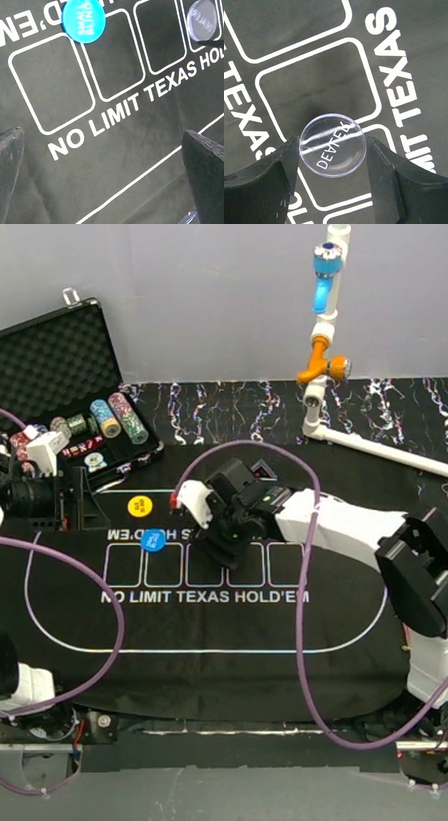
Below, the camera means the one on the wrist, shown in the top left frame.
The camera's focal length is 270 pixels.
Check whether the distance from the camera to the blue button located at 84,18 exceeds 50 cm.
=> no
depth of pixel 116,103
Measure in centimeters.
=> 32.7 cm
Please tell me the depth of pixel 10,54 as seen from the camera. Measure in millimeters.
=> 250 mm
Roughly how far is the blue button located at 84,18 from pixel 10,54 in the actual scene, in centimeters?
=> 8.5 cm
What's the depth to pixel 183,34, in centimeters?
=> 36.4 cm
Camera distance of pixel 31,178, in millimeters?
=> 289 mm
